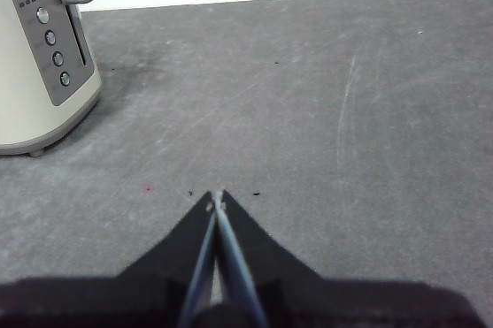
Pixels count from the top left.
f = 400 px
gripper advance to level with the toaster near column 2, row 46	223 millimetres
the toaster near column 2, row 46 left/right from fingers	175 millimetres to the left
